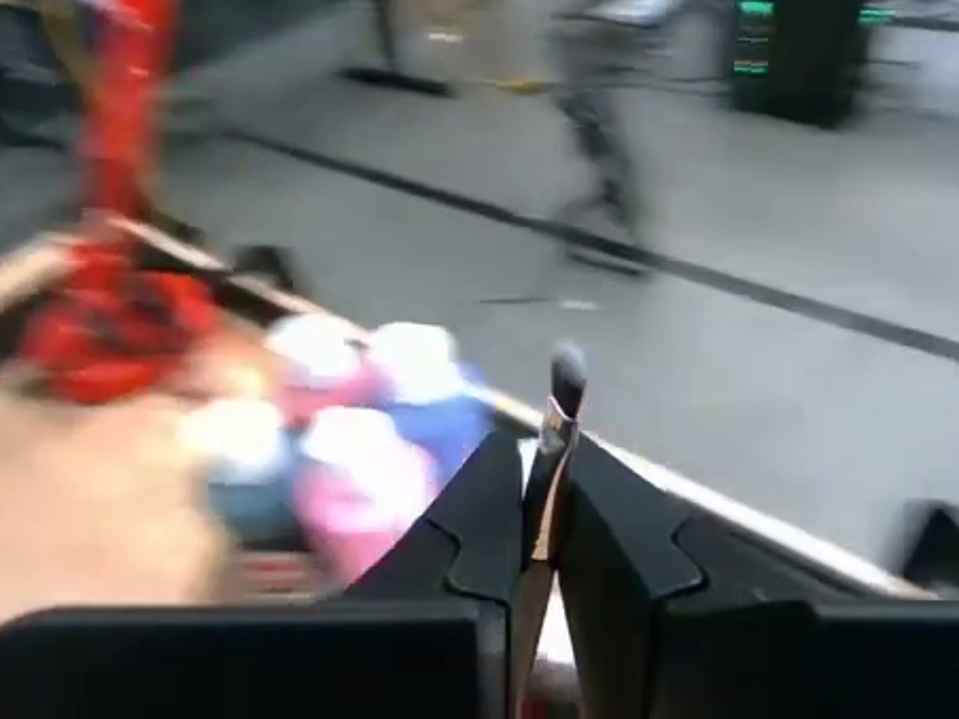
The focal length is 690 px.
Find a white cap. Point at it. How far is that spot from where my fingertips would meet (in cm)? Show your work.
Where the fingertips would meet: pixel (543, 453), depth ~ 10.9 cm
White cap: pixel (412, 348), depth ~ 28.9 cm
Ahead = object depth - fingertip depth = 28.9 - 10.9 = 18.0 cm
Right of the fingertips ~ -3.8 cm
Down from the fingertips ~ -1.3 cm
Straight-line distance = sqrt(ahead**2 + right**2 + down**2) = sqrt(18.0**2 + (-3.8)**2 + (-1.3)**2) = 18.4 cm
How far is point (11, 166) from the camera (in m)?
3.184
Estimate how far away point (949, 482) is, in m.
1.344
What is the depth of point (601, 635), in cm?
7.2
